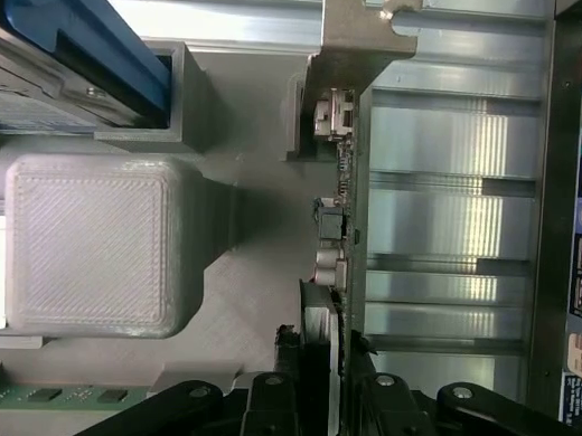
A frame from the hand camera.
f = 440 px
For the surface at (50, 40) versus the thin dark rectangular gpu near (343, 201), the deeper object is the thin dark rectangular gpu near (343, 201).
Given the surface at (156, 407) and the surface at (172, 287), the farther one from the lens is the surface at (156, 407).
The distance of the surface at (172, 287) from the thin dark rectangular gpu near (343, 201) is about 8.2 cm.
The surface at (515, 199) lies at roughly 21.2 cm from the camera.
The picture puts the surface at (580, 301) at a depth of 19.0 cm.
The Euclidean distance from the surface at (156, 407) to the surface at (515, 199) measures 18.9 cm.
